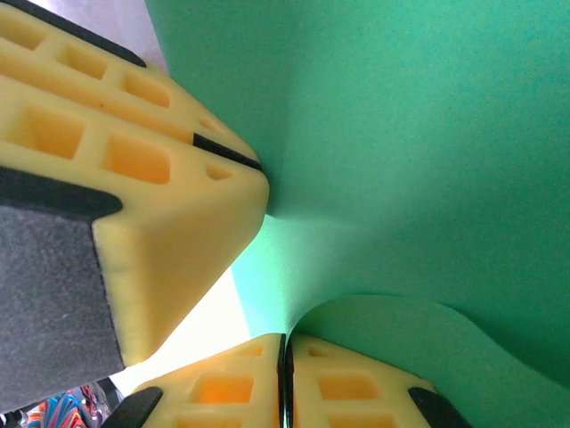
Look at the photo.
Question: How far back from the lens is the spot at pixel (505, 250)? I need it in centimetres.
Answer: 4.9 centimetres.

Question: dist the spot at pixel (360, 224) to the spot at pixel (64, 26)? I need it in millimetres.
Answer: 75 millimetres.

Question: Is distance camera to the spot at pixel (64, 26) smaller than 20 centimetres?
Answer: Yes.

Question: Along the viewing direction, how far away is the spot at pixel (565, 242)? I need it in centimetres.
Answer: 4.4 centimetres.

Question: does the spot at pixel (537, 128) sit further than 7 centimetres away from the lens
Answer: No.

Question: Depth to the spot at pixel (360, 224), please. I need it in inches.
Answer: 2.6 inches.

